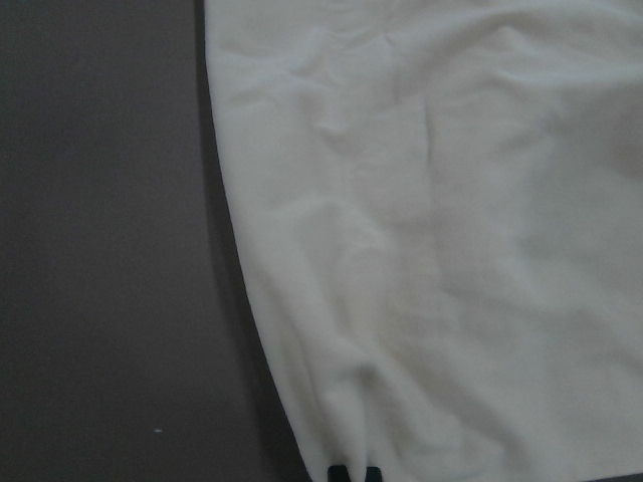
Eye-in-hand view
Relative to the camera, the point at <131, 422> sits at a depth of 158 mm.
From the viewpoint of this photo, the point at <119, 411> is 158 mm away.
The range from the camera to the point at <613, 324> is 187 mm.
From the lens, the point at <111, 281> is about 165 mm away.
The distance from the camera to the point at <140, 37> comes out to 182 mm.
